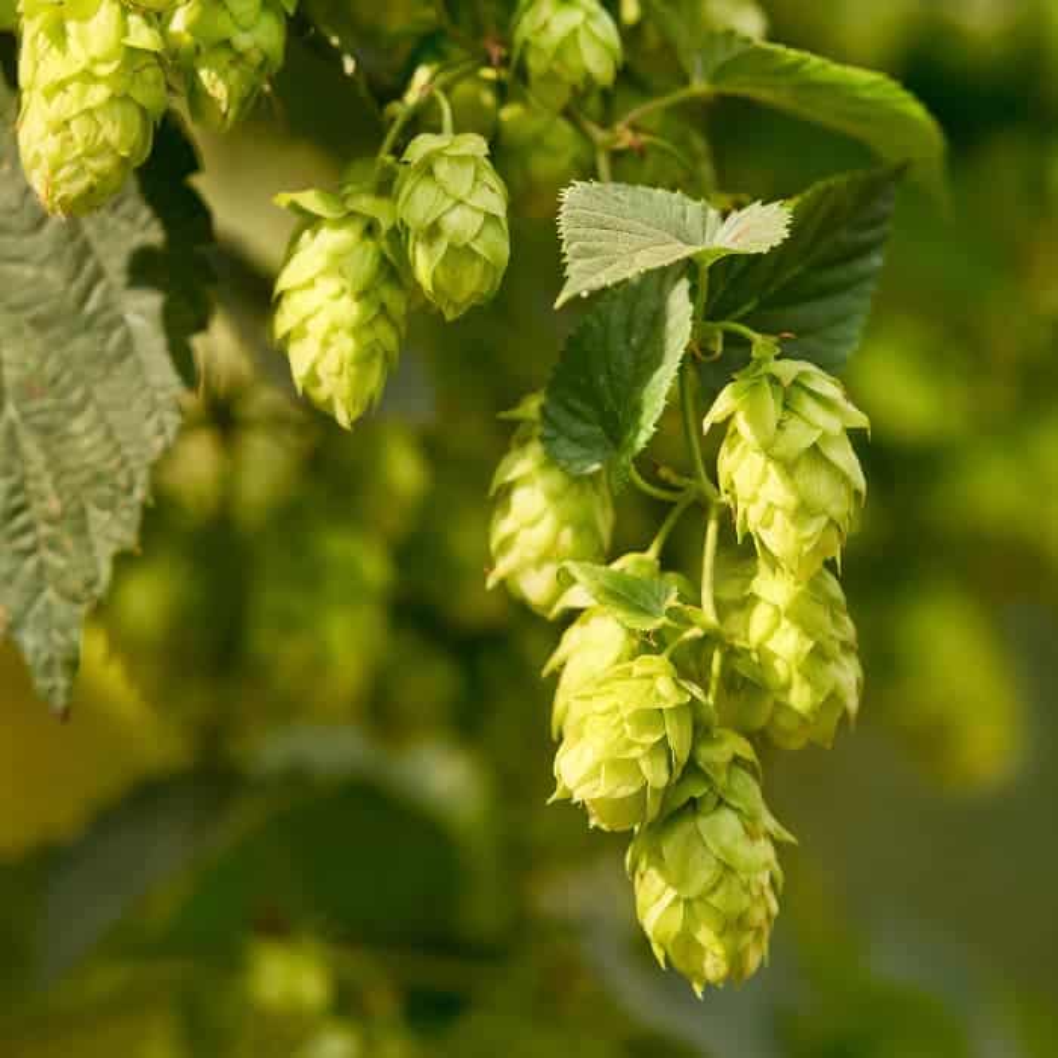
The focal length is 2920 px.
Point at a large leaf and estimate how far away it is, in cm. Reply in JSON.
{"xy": [810, 91], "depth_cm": 50.4}
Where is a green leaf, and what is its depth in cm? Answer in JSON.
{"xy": [652, 233], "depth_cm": 43.3}
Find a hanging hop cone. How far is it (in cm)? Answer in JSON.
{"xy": [709, 869], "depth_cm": 42.3}
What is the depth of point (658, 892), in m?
0.429
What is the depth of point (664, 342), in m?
0.447
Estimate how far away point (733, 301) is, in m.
0.468
